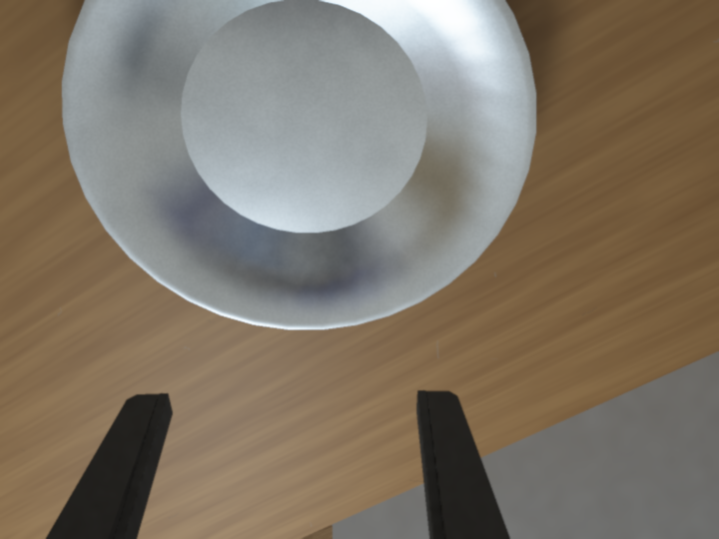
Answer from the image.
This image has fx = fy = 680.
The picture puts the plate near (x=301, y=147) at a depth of 232 millimeters.
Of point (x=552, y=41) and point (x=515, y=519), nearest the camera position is point (x=552, y=41).
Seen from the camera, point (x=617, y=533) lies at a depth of 606 millimeters.
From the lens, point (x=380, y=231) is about 248 millimeters away.
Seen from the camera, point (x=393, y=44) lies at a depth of 214 millimeters.
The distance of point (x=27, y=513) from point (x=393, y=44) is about 288 millimeters.
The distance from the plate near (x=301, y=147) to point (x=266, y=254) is 42 millimeters.
